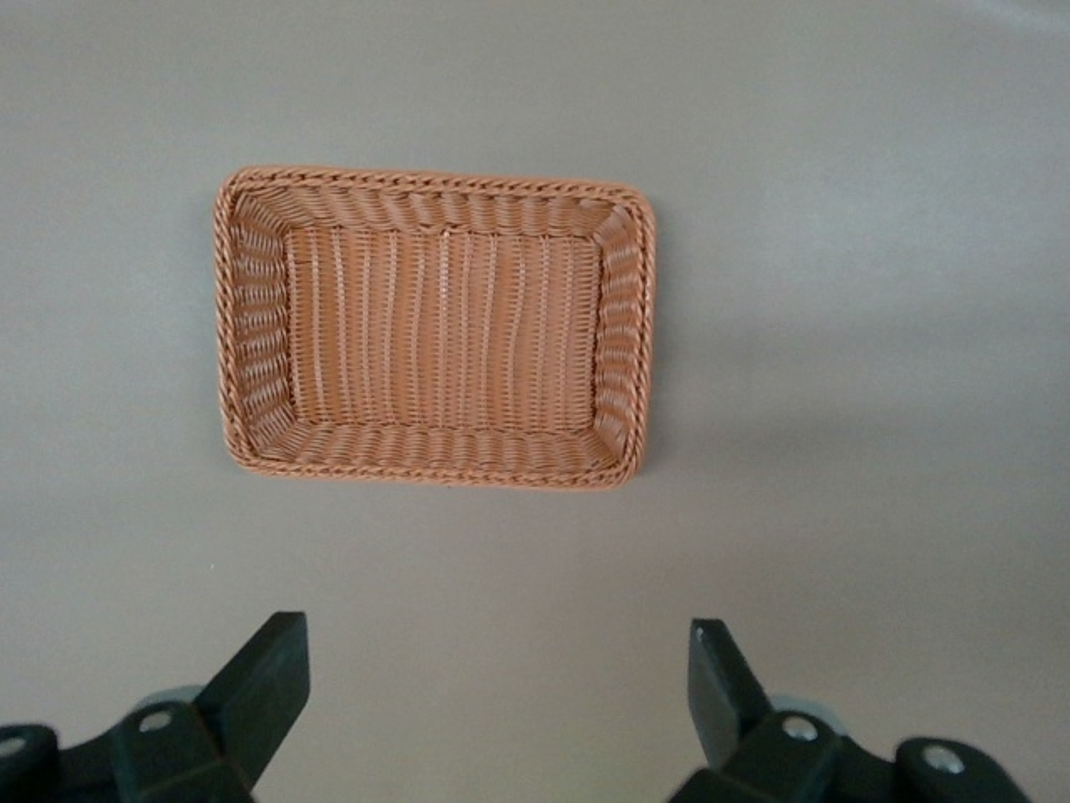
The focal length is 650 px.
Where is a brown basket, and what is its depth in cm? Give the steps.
Location: (428, 327)
Edge pixels: (218, 317), (649, 337)
Size in pixels = sqrt((649 - 218)^2 + (337 - 317)^2) = 431 px
Physical size ≈ 34.6 cm
Depth = focal length * physical size / size in pixels = 650 * 34.6 / 431 = 52.2 cm
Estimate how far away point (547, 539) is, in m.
0.611
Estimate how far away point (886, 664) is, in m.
0.636
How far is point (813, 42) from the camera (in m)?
0.548
